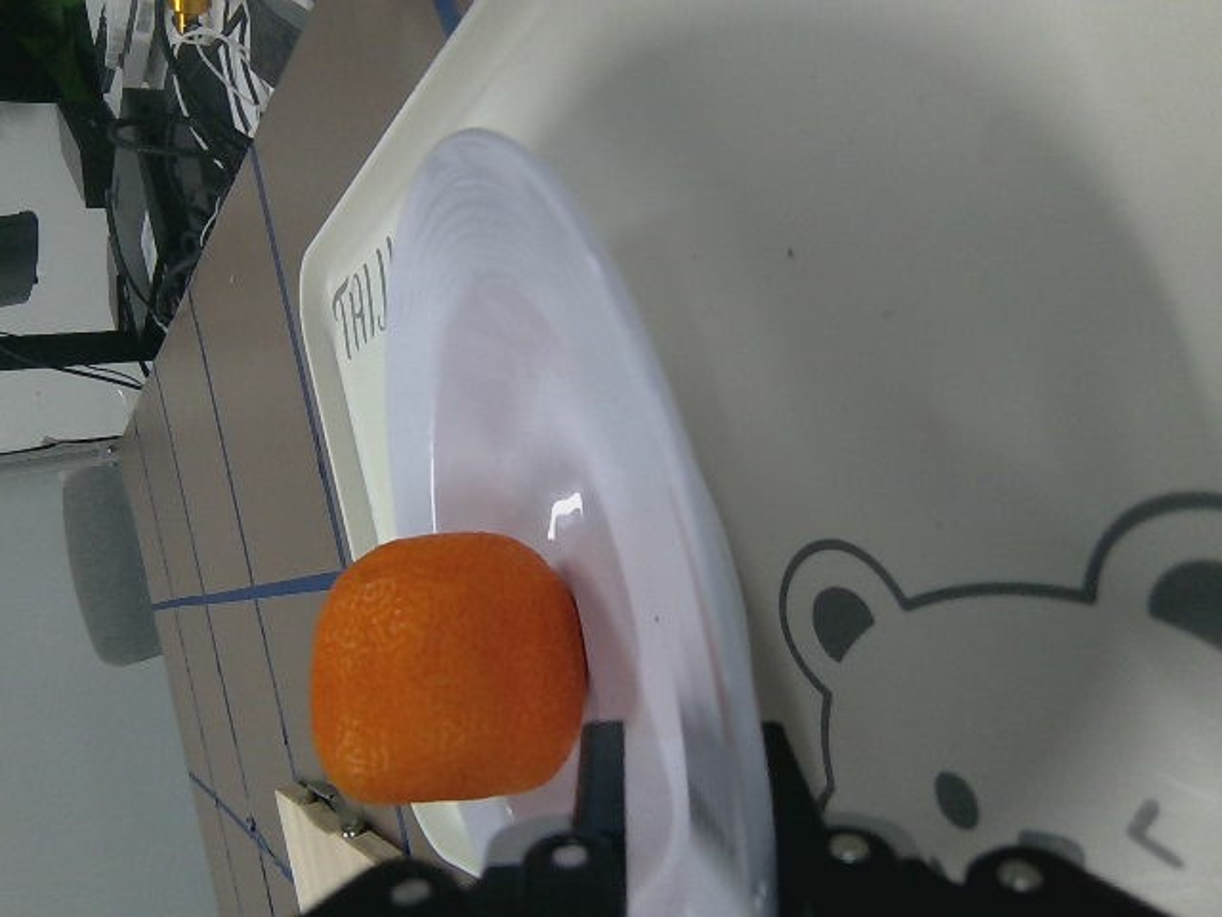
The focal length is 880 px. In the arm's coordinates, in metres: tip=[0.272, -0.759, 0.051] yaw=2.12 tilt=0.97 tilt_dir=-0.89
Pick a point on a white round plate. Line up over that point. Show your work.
White round plate: at (537, 430)
Where the gripper would land: (726, 765)
Error right in the image ≈ -0.090 m
Error up in the image ≈ 0.050 m
Image right, in the arm's axes = (cos(yaw), sin(yaw)) = (cos(2.12), sin(2.12)) = (-0.522, 0.853)
Image up, in the arm's axes = (-sin(yaw), cos(yaw)) = (-0.853, -0.522)
Move = error right · image right + error up · image up = -0.090 · (-0.522, 0.853) + 0.050 · (-0.853, -0.522) = (0.004, -0.103) m
Goal = tip + move = (0.272, -0.759) + (0.004, -0.103) = (0.276, -0.862) m
Length of the move = √(0.004² + (-0.103)²) = 0.103 m
Lined up already (within 0.02 m)? 0.103 ≥ 0.02, so no
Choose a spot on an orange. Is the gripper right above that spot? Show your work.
Orange: at (447, 669)
Where the gripper would land: (726, 765)
Error right in the image ≈ -0.059 m
Error up in the image ≈ 0.005 m
Image right, in the arm's axes = (cos(yaw), sin(yaw)) = (cos(2.12), sin(2.12)) = (-0.522, 0.853)
Image up, in the arm's axes = (-sin(yaw), cos(yaw)) = (-0.853, -0.522)
Move = error right · image right + error up · image up = -0.059 · (-0.522, 0.853) + 0.005 · (-0.853, -0.522) = (0.027, -0.053) m
Goal = tip + move = (0.272, -0.759) + (0.027, -0.053) = (0.299, -0.812) m
Length of the move = √(0.027² + (-0.053)²) = 0.059 m
Lined up (within 0.02 m)? 0.059 ≥ 0.02, so no
